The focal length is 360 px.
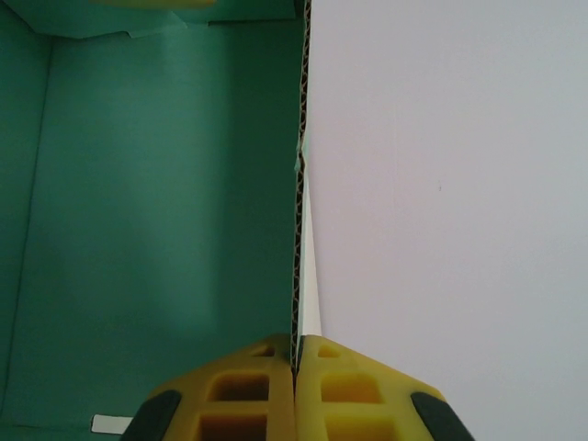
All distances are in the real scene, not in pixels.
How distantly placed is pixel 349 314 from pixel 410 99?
32.7 cm

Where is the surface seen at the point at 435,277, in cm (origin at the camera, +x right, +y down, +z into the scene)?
(19.8, 8.3, 51.0)

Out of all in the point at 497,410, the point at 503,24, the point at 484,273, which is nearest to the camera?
the point at 503,24

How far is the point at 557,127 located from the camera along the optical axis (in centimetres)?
40.6

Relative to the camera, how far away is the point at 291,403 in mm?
62

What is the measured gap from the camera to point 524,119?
41.5 cm

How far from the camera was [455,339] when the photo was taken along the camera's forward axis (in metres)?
0.53

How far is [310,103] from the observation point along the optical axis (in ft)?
1.55

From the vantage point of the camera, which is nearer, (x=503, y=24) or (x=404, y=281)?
(x=503, y=24)

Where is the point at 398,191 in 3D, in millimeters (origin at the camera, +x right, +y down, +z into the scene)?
(137, -38, 483)

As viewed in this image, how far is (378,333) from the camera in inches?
22.15

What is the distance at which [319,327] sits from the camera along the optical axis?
1.863 feet

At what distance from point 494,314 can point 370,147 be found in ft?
0.97

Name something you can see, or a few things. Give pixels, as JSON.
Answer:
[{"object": "box", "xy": [164, 203]}]

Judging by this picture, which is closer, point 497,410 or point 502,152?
point 502,152

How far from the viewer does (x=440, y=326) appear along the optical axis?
53.2 centimetres

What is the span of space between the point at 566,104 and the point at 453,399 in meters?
0.45

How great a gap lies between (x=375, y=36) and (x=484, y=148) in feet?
0.62
